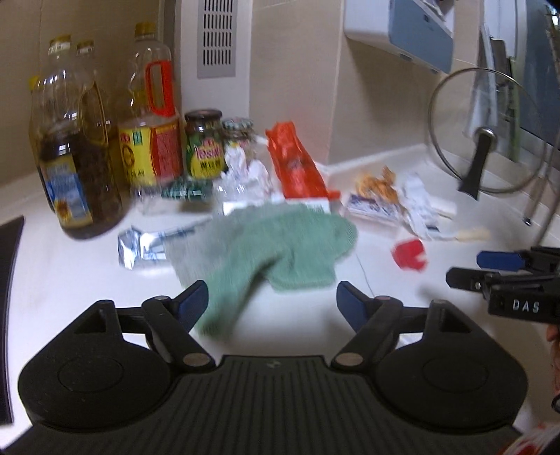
what depth is the green cloth @ column 280, row 245 at
Measure in centimeters. No need to be exact.
=> 24
What's the depth to the silver foil wrapper @ column 144, row 245? Measure in centimeters. No need to be exact.
=> 27
distance from camera to pixel column 321, row 161? Measure in centimeters. No need to be exact.
=> 40
Work out how far pixel column 61, row 213 is from the camera's viewpoint. Measure in centimeters. No need to be exact.
=> 27
